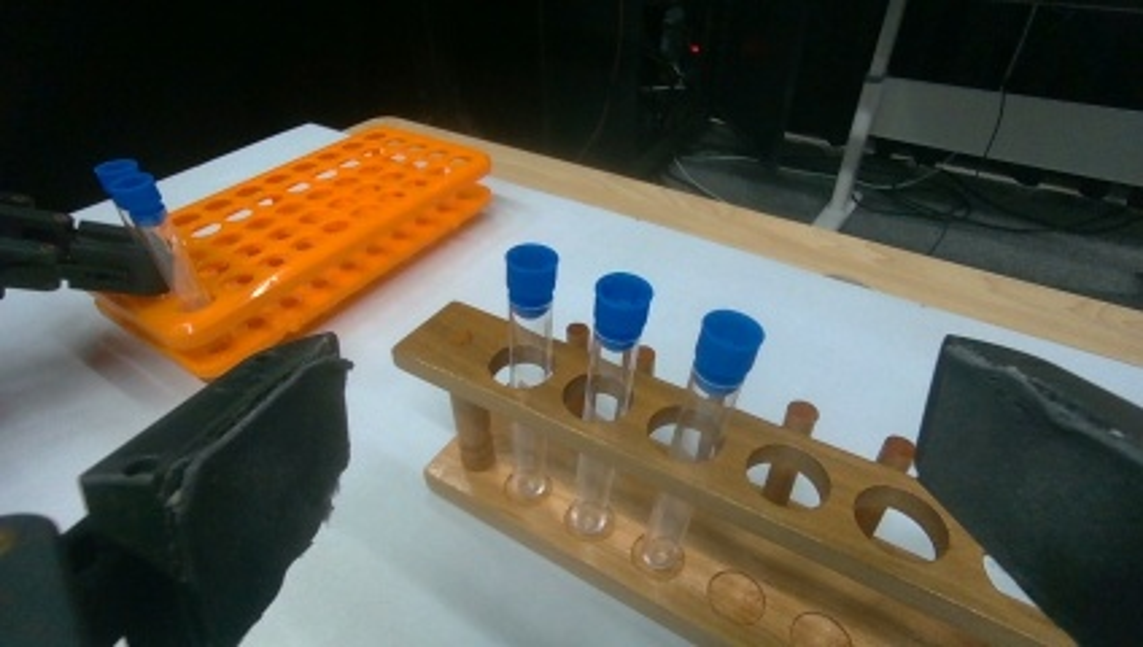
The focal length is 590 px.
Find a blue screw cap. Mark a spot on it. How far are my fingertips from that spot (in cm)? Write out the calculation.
Where the fingertips would meet: at (616, 357), depth ~ 11.2 cm
Blue screw cap: at (535, 260), depth ~ 18.4 cm
Forward = object depth - fingertip depth = 18.4 - 11.2 = 7.2 cm
Right of the fingertips ~ -2.0 cm
Down from the fingertips ~ -2.6 cm
Distance = sqrt(forward**2 + right**2 + down**2) = sqrt(7.2**2 + (-2.0)**2 + (-2.6)**2) = 7.9 cm
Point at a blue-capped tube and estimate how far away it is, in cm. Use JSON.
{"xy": [731, 335], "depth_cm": 15.4}
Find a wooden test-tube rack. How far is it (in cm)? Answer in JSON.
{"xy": [791, 578], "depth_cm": 21.2}
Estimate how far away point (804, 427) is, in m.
0.20
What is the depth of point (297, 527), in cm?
7.3
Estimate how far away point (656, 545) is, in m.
0.21
